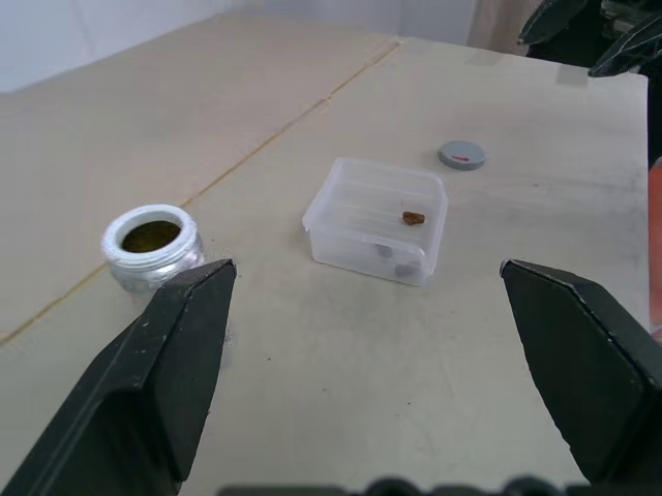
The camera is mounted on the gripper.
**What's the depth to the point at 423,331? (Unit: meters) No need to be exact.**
0.28 meters

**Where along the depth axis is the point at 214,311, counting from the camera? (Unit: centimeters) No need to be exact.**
9 centimeters

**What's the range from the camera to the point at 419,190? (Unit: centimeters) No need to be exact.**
38 centimeters

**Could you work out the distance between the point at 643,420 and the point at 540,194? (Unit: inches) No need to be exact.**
15 inches

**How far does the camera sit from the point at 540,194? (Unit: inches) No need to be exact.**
15 inches

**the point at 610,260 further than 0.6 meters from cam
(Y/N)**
N

